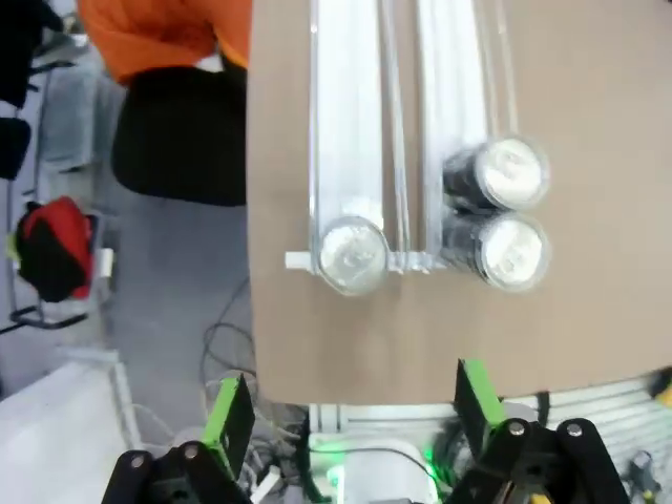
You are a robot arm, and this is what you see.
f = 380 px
The camera is separated from the dispenser near (341,105) by 375 millimeters.
The picture puts the surface at (374,384) at a depth of 419 millimeters.
Of the surface at (481,117) and the surface at (80,368), the one in front from the camera's view is the surface at (481,117).
The distance between the lens and the surface at (235,190) is 886 millimeters.
Measured from the camera, the surface at (449,370) is 417 millimeters away.
A straight line from the surface at (481,117) to the surface at (449,370) would be 288 millimeters long.
The depth of the surface at (90,186) is 1274 millimeters.
In this image, the depth of the surface at (37,237) is roughly 1014 millimeters.
